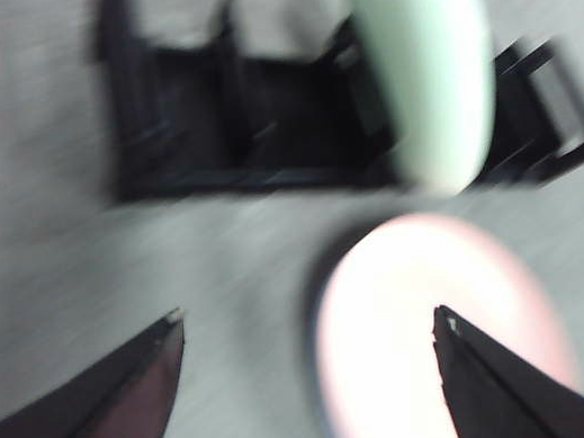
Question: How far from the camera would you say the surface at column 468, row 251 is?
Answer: about 16.2 inches

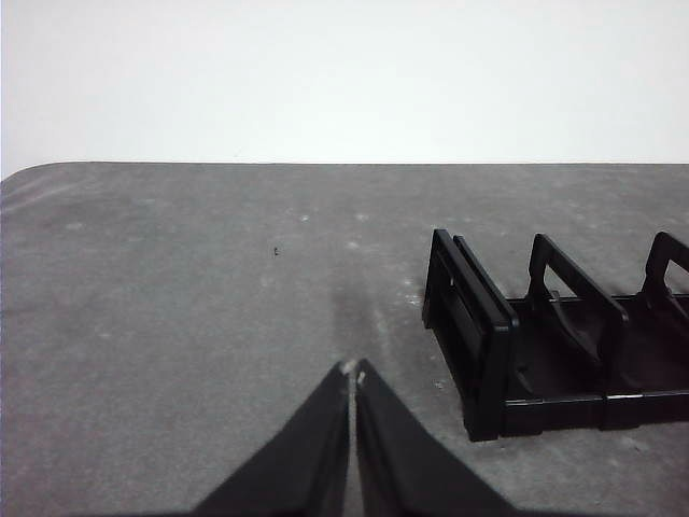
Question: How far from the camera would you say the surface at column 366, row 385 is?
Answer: about 4.2 inches

